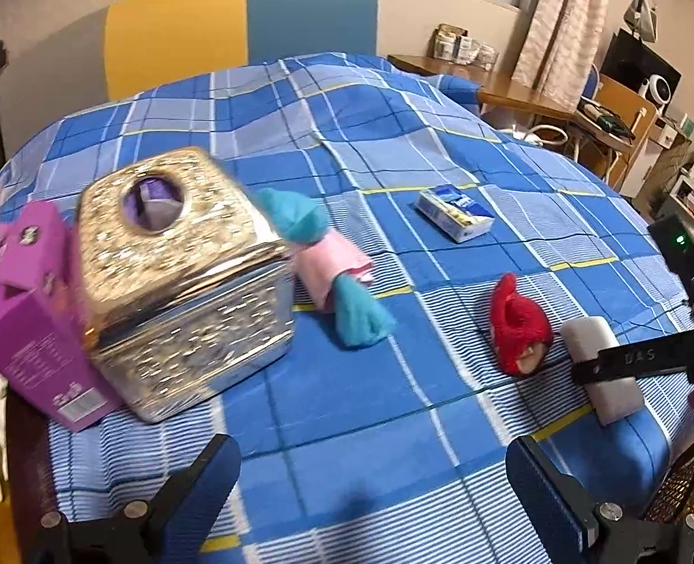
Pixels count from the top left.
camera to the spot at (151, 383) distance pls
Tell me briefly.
Close to 16.0 cm.
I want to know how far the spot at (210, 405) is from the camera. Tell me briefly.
Depth: 20.1 cm.
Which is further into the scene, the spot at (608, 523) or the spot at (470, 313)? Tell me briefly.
I think the spot at (470, 313).
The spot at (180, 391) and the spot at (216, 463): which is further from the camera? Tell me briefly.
Probably the spot at (180, 391).
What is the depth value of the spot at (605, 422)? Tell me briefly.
The spot at (605, 422) sits about 19.6 cm away.
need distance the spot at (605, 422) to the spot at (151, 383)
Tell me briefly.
About 31.9 cm apart.
